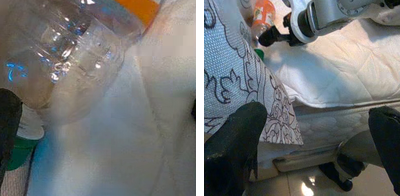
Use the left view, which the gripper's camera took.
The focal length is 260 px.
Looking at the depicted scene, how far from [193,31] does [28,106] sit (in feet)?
0.249

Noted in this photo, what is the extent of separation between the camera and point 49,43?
0.102 meters

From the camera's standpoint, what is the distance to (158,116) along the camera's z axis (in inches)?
4.24

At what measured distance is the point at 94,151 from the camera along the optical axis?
0.116 meters

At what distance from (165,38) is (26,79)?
0.061 meters

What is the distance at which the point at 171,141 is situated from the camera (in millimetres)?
105

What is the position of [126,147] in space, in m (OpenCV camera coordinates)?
(0.012, 0.021, 0.111)

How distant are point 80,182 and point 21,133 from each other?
3.3 cm

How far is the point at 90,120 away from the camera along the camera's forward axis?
0.119 metres

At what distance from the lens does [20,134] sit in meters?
0.107

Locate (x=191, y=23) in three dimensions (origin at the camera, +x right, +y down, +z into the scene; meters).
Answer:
(0.038, -0.031, 0.106)

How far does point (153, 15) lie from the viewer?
10.7 cm

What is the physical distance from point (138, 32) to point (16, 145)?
0.224 feet

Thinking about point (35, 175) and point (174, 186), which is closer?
point (174, 186)

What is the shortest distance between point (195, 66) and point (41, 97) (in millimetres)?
64

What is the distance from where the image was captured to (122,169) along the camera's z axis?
11.0 cm

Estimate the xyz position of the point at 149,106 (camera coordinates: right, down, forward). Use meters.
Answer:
(0.021, 0.004, 0.109)

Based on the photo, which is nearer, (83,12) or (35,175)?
(83,12)

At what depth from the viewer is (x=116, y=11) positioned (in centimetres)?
9.4

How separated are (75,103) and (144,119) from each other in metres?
0.030
